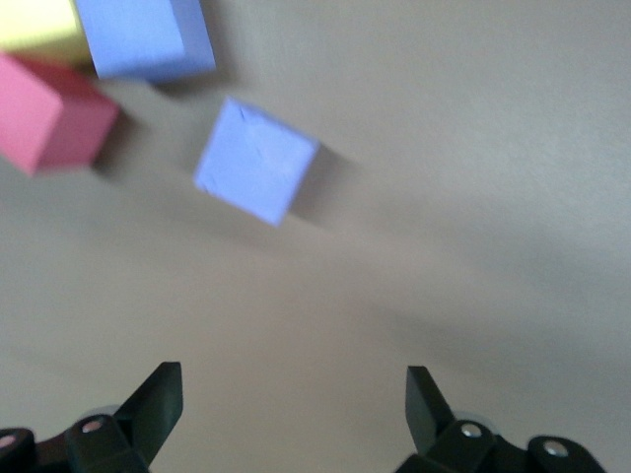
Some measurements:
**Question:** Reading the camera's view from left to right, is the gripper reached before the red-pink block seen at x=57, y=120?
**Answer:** no

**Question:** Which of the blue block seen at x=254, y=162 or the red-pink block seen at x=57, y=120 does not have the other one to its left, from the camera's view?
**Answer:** the red-pink block

